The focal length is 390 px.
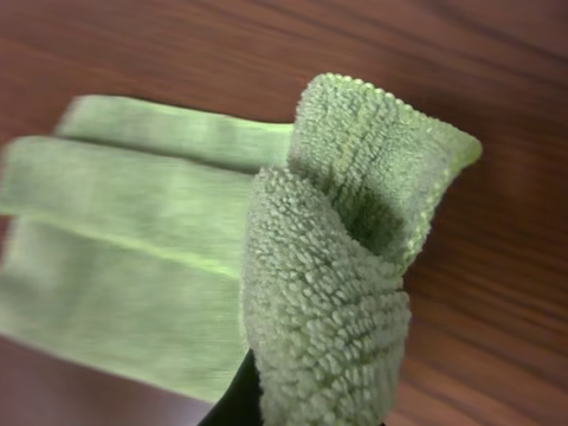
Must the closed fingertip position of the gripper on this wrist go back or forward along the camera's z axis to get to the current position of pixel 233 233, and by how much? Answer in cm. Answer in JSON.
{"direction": "forward", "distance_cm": 9.9}

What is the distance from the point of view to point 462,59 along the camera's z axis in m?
0.201

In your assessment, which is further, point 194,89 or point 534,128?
point 194,89

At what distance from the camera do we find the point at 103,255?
0.689ft

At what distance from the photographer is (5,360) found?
207 mm

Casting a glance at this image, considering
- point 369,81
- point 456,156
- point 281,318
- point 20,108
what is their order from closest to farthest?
point 281,318 → point 456,156 → point 369,81 → point 20,108

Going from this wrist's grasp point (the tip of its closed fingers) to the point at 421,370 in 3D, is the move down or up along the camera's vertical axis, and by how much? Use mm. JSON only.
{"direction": "down", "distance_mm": 38}

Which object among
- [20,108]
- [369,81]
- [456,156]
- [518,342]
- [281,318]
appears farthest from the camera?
[20,108]

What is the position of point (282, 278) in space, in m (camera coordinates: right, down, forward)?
(0.000, 0.013, 0.076)

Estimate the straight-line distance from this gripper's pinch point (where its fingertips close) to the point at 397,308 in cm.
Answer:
3.0

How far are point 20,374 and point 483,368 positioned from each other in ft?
0.761

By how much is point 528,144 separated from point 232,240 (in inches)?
6.10

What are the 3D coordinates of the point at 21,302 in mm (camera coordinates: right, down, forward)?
(-143, 49, 212)

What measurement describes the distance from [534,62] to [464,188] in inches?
3.08

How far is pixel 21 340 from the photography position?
0.681ft

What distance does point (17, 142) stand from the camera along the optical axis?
232mm

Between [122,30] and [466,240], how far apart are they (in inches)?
9.20

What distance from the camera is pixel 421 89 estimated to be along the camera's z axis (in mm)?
201

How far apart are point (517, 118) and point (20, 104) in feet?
0.938

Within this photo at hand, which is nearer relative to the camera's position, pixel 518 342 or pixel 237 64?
pixel 518 342

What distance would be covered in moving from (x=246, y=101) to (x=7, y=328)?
7.08 inches

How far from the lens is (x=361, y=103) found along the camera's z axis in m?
0.112

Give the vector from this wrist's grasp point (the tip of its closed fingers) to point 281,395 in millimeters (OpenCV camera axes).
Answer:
(-2, -6, -36)

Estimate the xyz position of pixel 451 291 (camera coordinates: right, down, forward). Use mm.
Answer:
(79, 37, 179)

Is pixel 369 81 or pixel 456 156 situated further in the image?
pixel 369 81

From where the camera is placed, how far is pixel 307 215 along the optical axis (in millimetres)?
85

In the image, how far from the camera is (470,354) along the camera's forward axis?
17.3cm
